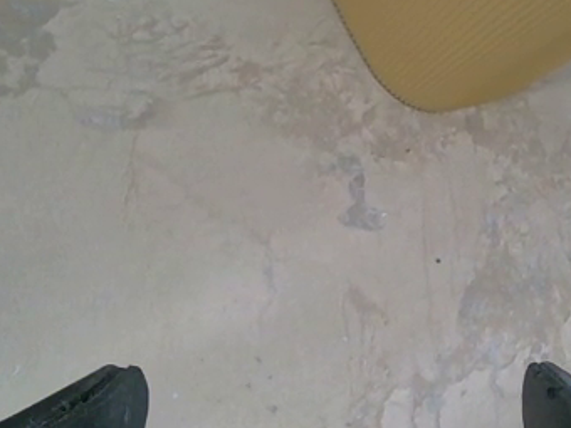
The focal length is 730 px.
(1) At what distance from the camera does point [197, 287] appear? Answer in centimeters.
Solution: 43.0
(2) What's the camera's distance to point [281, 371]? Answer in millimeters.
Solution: 432
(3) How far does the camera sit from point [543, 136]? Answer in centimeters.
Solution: 59.4
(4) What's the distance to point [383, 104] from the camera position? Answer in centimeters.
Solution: 53.4
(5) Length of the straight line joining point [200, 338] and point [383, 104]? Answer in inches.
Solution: 8.9
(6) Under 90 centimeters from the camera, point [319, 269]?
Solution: yes
